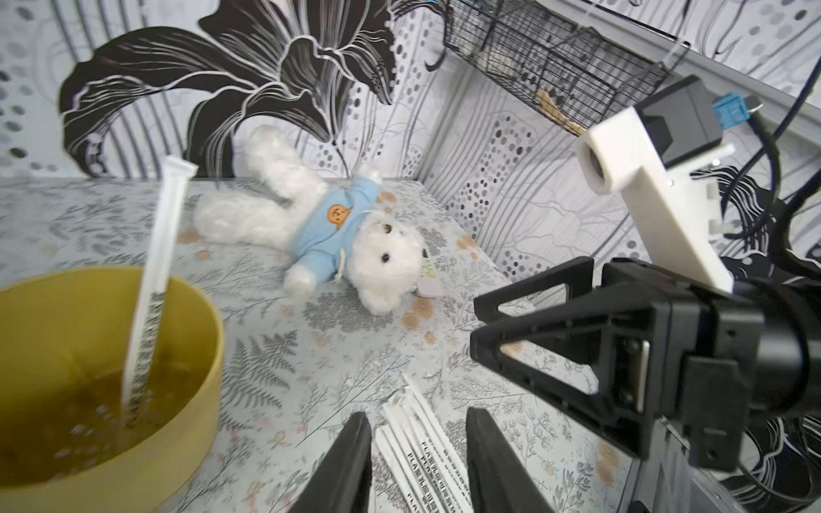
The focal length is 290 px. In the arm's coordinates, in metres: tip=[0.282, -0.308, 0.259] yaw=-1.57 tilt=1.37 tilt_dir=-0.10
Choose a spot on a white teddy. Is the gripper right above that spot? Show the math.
White teddy: at (338, 239)
Going straight down, the gripper lands: below the image
Error right in the image ≈ -0.038 m
Error up in the image ≈ 0.286 m
Image right, in the arm's axes = (cos(yaw), sin(yaw)) = (cos(-1.57), sin(-1.57)) = (0.001, -1.000)
Image up, in the arm's axes = (-sin(yaw), cos(yaw)) = (1.000, 0.001)
Move = error right × image right + error up × image up = -0.038 × (0.001, -1.000) + 0.286 × (1.000, 0.001) = (0.286, 0.038) m
Goal = tip + move = (0.282, -0.308) + (0.286, 0.038) = (0.568, -0.270) m
Length of the move = √(0.286² + 0.038²) = 0.289 m
Lined up (within 0.02 m)? 0.289 ≥ 0.02, so no
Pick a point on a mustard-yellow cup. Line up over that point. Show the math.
Mustard-yellow cup: at (195, 311)
Going straight down, the gripper lands: below the image
Error right in the image ≈ -0.115 m
Error up in the image ≈ 0.091 m
Image right, in the arm's axes = (cos(yaw), sin(yaw)) = (cos(-1.57), sin(-1.57)) = (0.001, -1.000)
Image up, in the arm's axes = (-sin(yaw), cos(yaw)) = (1.000, 0.001)
Move = error right × image right + error up × image up = -0.115 × (0.001, -1.000) + 0.091 × (1.000, 0.001) = (0.091, 0.115) m
Goal = tip + move = (0.282, -0.308) + (0.091, 0.115) = (0.373, -0.193) m
Length of the move = √(0.091² + 0.115²) = 0.147 m
Lined up already (within 0.02 m)? 0.147 ≥ 0.02, so no
